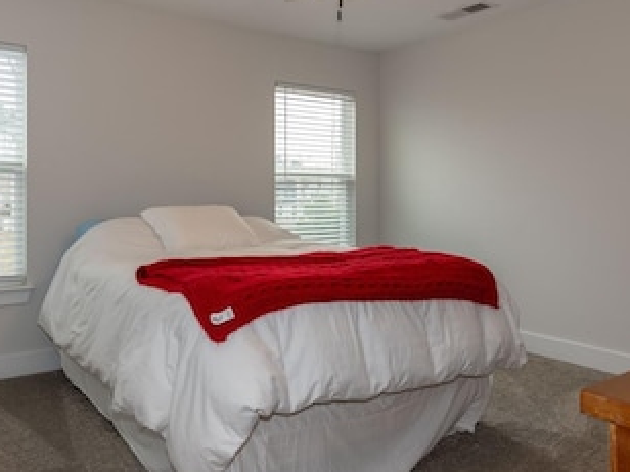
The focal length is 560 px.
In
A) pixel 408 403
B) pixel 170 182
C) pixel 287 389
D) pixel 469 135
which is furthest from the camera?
pixel 469 135

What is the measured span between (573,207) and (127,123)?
3.07 meters

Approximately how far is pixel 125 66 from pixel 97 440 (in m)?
2.36

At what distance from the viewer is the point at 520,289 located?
440 centimetres

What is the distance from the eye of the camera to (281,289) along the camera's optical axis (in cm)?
193

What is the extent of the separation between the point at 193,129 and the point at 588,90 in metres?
2.68

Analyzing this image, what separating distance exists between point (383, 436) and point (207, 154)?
8.11 feet

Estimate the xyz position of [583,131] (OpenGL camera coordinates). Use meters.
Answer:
(1.74, 0.72, -3.95)

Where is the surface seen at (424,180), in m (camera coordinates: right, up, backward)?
(0.90, 0.50, -4.97)

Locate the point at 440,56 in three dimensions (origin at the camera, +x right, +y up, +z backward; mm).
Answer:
(1018, 1520, -4731)

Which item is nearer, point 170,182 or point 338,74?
point 170,182

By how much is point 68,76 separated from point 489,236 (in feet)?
10.8

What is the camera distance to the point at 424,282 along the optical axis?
7.61 ft

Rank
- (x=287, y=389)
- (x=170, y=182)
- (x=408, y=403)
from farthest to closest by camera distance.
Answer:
(x=170, y=182) > (x=408, y=403) > (x=287, y=389)

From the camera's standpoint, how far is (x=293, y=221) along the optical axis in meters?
4.77

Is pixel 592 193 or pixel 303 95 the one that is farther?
pixel 303 95

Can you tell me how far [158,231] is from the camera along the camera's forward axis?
3.37m

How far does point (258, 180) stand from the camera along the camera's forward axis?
4.43 metres

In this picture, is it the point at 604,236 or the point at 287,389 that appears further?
the point at 604,236

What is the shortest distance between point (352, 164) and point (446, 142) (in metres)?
0.83

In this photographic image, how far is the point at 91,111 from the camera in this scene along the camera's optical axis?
345 cm

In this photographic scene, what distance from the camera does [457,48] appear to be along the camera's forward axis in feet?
15.1

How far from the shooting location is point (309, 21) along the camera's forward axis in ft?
13.6
